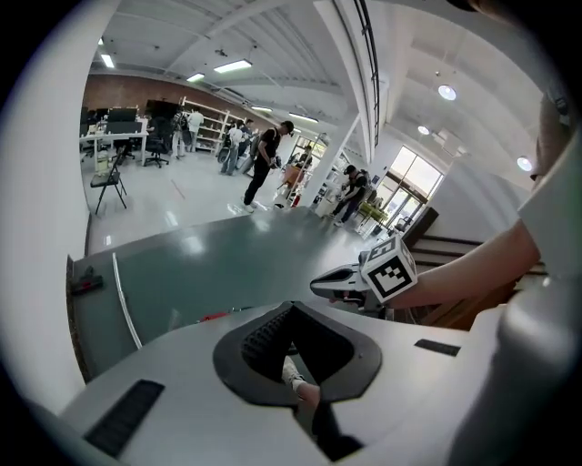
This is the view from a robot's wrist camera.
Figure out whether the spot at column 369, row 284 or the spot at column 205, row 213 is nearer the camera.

the spot at column 369, row 284

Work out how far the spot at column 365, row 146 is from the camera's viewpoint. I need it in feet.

12.9 feet

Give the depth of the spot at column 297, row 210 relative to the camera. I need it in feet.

9.2 feet

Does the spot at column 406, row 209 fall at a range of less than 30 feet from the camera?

yep

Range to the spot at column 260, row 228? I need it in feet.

5.5 feet

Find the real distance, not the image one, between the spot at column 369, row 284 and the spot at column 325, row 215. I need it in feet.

10.5 feet

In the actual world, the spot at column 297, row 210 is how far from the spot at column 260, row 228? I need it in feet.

4.3 feet

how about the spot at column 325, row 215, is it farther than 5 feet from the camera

yep

